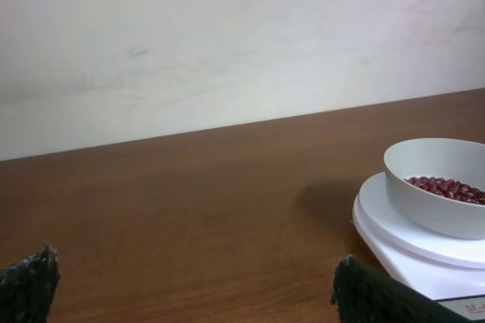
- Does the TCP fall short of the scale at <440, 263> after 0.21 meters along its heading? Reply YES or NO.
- NO
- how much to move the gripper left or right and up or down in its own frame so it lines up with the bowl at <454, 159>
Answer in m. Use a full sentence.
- Move the gripper 0.270 meters to the right and 0.061 meters down.
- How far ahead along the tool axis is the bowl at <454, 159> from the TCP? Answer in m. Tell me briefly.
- Around 0.215 meters to go.
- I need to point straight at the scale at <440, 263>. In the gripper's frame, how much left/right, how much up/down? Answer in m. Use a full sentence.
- It's 0.208 meters to the right and 0.117 meters down in the gripper's frame.
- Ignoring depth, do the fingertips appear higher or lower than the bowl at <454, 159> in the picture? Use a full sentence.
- In the picture, the fingertips appear lower than the bowl at <454, 159>.
